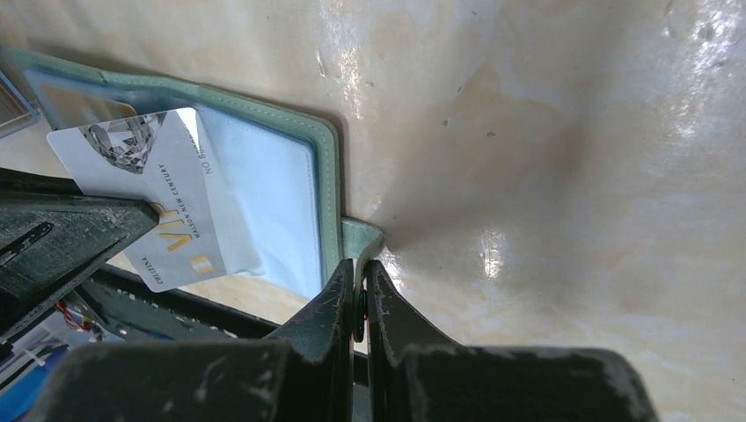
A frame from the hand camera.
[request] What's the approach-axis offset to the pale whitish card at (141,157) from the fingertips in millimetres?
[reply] 31 mm
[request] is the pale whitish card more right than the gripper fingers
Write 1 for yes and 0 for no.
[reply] 0
